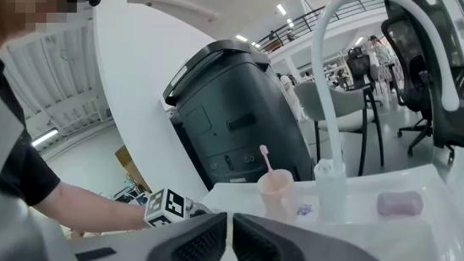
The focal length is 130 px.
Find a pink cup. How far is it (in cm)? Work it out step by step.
Pixel: (276, 184)
Endpoints: (263, 201), (296, 192)
Size in the image = sqrt((296 - 263)^2 + (201 - 192)^2) = 34 px
Actual size: about 7.3 cm
Depth = focal length * actual size / size in the image = 130 * 7.3 / 34 = 27.9 cm
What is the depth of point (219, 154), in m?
0.630
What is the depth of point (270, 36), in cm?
450.4
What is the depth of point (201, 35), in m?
2.190
